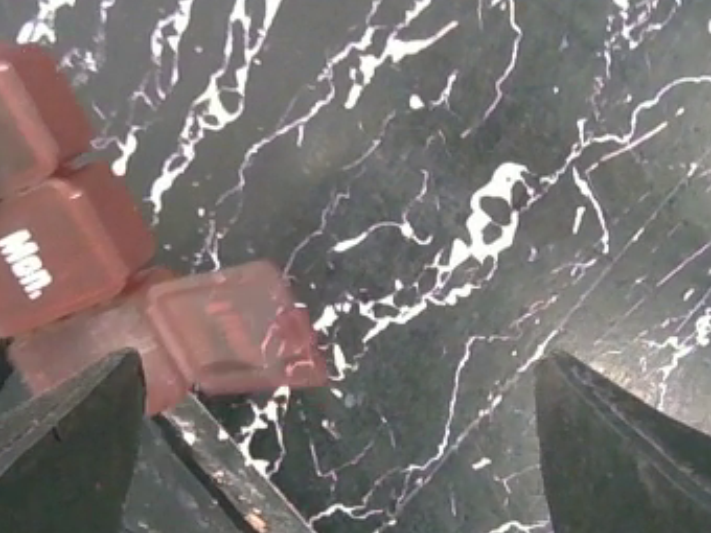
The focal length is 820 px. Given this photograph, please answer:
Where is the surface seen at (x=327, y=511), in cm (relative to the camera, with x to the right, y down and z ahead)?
(-1.4, 12.0, 40.2)

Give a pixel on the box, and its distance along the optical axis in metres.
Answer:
(51, 253), 0.172 metres

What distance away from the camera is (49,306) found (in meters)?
0.178

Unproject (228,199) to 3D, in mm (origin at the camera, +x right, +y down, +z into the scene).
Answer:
(-66, -35, 426)

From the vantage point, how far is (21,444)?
0.098 metres

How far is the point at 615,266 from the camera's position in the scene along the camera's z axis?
0.333 metres

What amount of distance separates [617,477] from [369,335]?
28.5 cm

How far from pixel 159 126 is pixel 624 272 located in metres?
0.257

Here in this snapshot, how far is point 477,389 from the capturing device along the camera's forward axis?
363 mm

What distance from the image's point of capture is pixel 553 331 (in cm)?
34.6

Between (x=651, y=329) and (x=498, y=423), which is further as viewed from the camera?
(x=498, y=423)

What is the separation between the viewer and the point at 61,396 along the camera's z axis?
0.117 m

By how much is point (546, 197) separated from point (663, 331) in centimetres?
7.2

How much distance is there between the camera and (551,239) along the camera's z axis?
0.345 meters

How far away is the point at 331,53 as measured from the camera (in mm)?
394

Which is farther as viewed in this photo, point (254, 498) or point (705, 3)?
point (254, 498)

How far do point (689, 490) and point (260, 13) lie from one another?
371 millimetres

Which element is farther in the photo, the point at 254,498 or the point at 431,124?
the point at 254,498
